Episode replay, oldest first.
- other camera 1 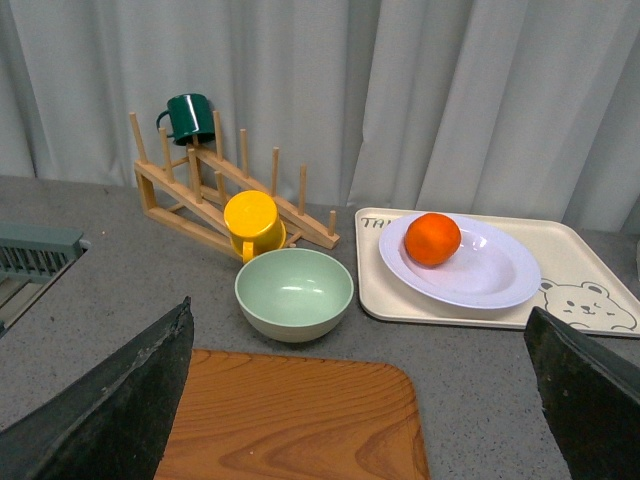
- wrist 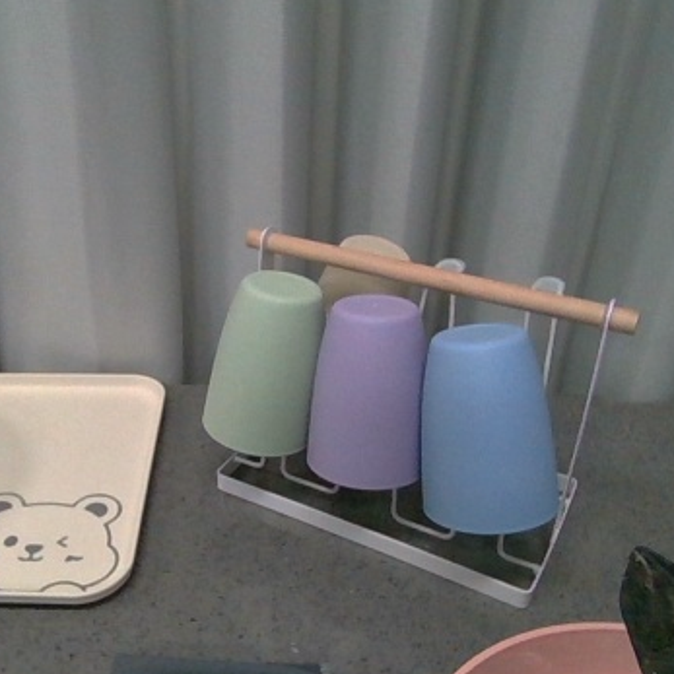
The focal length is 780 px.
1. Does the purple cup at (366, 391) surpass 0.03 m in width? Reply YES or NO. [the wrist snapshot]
YES
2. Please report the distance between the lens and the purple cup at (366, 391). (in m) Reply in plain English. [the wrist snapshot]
That's 0.458 m.
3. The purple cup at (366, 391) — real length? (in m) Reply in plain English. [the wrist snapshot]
Maybe 0.119 m.
